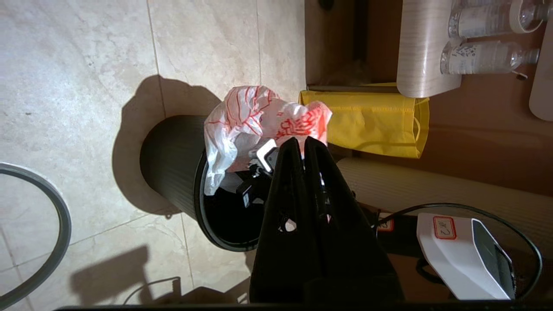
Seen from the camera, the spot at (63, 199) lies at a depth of 509 millimetres.
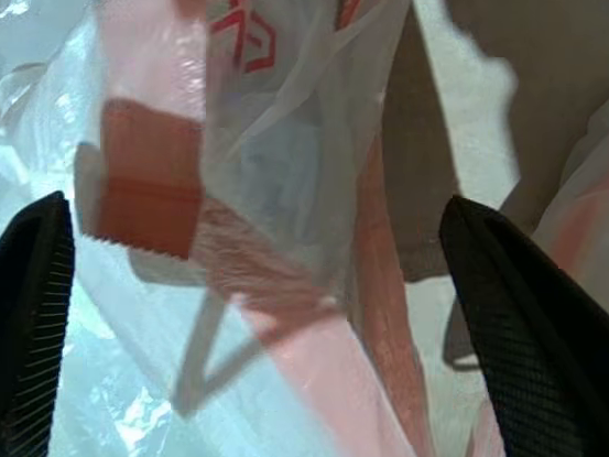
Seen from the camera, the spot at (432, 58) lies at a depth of 469 millimetres.
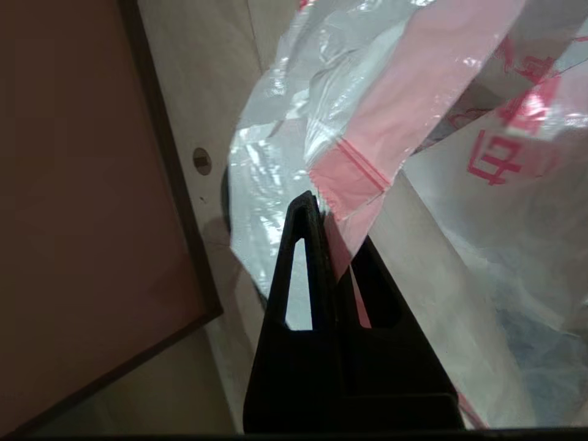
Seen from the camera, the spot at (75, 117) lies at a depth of 688 millimetres.
